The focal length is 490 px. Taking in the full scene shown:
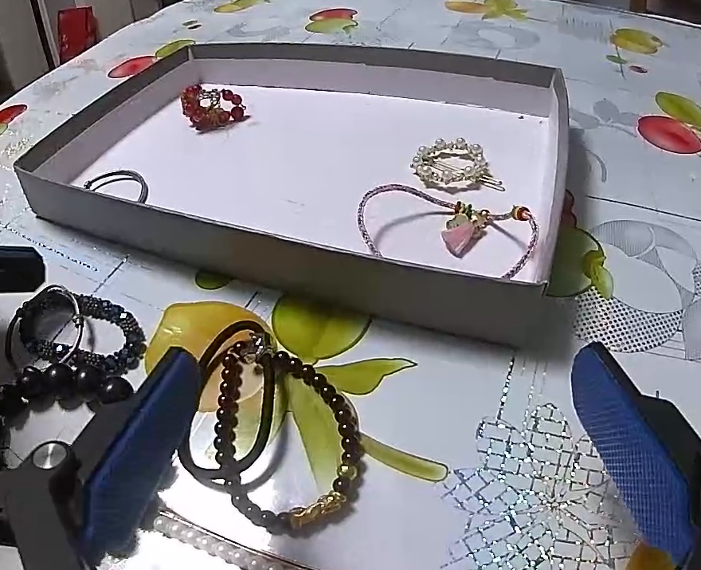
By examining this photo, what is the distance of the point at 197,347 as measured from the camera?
0.193m

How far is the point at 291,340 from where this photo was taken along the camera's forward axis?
19.4 cm

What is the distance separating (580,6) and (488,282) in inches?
21.33

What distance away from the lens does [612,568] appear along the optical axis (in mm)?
118

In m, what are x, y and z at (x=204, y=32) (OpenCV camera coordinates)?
(-0.175, -0.287, 0.498)

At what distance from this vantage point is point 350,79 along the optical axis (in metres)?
0.329

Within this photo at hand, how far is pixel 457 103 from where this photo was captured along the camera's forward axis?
30.9 centimetres

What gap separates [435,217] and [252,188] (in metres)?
0.102

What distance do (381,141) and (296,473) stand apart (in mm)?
202

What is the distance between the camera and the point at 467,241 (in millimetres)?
216

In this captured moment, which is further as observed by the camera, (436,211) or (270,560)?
(436,211)

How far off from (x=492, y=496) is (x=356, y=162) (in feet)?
0.638

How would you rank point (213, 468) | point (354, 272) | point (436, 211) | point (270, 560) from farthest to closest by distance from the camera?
point (436, 211) → point (354, 272) → point (213, 468) → point (270, 560)

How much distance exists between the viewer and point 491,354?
0.592 feet

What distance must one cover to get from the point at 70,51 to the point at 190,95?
2328mm

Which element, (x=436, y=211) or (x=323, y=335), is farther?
(x=436, y=211)

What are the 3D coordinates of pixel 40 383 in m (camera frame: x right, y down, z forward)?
(-0.128, 0.044, 0.171)

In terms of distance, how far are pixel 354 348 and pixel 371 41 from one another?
344 mm

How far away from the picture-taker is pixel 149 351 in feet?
0.634

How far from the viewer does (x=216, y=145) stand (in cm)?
30.1

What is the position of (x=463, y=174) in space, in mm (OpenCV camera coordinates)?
(60, -59, 254)

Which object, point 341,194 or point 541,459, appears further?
point 341,194

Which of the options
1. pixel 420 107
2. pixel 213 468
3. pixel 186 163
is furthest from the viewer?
pixel 420 107
